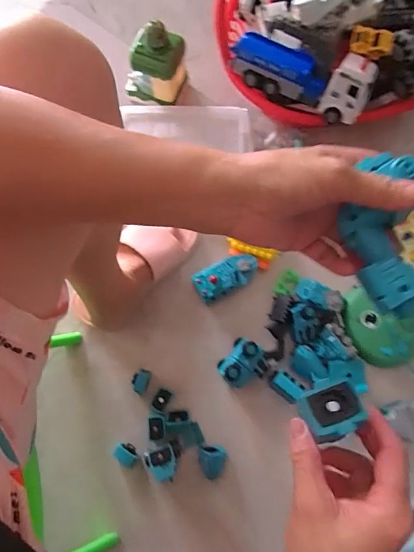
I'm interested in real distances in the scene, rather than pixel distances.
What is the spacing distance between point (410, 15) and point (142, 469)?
0.81 m

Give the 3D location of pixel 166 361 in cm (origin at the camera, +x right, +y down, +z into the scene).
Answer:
(-7.4, 15.6, 71.1)

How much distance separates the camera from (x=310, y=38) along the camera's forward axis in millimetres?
570

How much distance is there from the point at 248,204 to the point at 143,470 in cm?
52.1

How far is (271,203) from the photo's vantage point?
23.4cm

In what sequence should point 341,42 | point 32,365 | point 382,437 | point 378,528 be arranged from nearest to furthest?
point 378,528
point 382,437
point 32,365
point 341,42

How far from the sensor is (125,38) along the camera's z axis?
0.84 metres

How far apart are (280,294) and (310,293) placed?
0.05m

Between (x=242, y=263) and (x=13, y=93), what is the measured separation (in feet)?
1.50

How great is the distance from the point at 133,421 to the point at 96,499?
4.83 inches

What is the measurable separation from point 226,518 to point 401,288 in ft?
1.74

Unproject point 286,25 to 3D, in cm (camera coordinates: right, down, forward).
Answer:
(11.4, -35.9, 55.7)

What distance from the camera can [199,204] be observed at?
0.24m

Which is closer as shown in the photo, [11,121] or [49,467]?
[11,121]

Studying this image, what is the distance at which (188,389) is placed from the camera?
0.70 meters

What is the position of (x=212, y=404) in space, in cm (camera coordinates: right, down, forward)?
(1.0, 22.6, 68.3)

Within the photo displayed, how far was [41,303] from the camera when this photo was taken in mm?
348

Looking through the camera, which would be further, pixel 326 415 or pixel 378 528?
pixel 326 415

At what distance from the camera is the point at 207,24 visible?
84.3cm

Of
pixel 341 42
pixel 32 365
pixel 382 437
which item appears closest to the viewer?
pixel 382 437

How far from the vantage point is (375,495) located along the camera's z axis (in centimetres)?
23.7

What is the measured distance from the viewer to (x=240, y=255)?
0.66 meters
